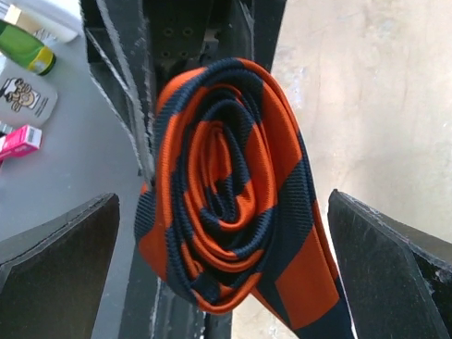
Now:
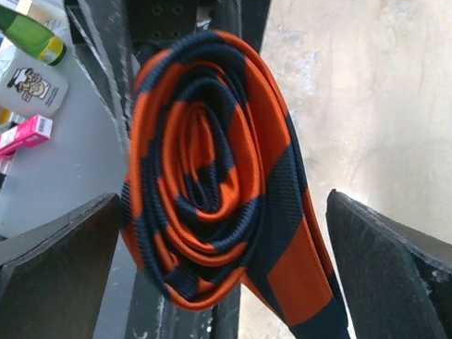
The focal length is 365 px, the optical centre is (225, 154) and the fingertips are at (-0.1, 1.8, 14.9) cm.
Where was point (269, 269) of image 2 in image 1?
[277, 275]
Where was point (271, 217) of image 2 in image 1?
[281, 226]
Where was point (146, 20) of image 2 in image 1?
[158, 41]
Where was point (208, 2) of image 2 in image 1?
[216, 24]
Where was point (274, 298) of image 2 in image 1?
[281, 303]
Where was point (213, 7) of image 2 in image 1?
[221, 30]
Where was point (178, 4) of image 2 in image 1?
[189, 26]
